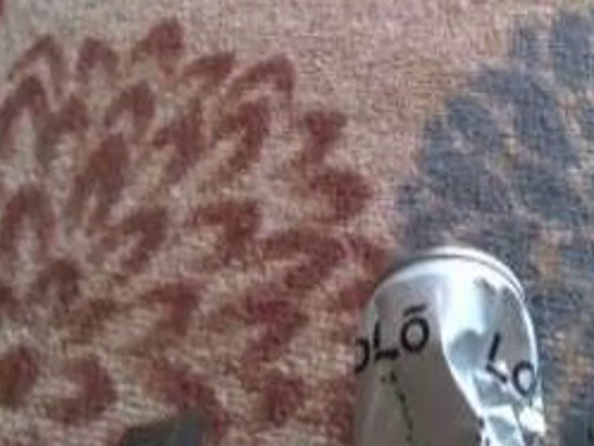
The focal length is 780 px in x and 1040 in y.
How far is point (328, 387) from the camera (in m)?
0.269
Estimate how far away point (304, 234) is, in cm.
30.5
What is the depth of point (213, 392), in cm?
27.5
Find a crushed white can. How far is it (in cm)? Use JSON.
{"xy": [444, 397], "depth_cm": 20.7}
